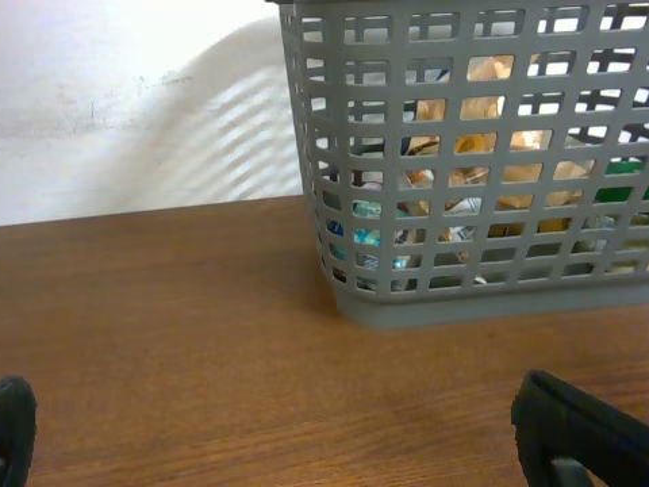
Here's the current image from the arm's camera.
Q: Is it the pale wall at (x=65, y=108) or pixel (x=486, y=181) that's farther from the camera?
A. the pale wall at (x=65, y=108) B. pixel (x=486, y=181)
A: A
Q: What distance separates pixel (x=368, y=283) from the camera?
A. 19 centimeters B. 36 centimeters
A: B
Q: From where this photo was taken, how far away is pixel (x=110, y=35)?
A. 33 centimeters B. 49 centimeters
A: B
